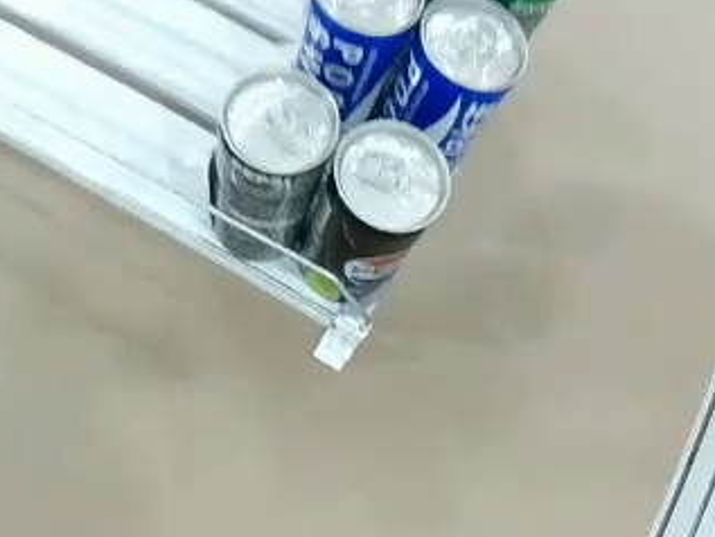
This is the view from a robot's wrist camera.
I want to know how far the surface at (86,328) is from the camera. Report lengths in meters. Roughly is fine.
0.43 meters
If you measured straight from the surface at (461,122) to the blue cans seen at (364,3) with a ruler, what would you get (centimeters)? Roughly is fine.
7 centimeters
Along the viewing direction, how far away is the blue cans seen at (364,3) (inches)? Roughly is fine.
14 inches
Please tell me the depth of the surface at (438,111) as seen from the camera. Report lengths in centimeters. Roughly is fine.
38 centimeters
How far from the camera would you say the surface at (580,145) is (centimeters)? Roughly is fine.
54 centimeters
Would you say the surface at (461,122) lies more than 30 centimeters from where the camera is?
yes
